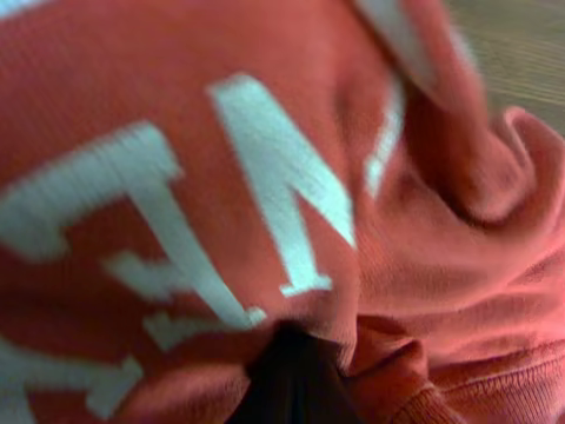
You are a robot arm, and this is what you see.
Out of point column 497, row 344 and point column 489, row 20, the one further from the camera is point column 489, row 20.
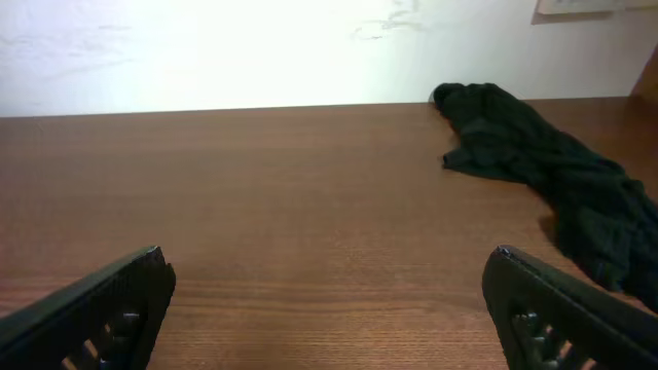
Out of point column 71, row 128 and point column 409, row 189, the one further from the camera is point column 71, row 128.
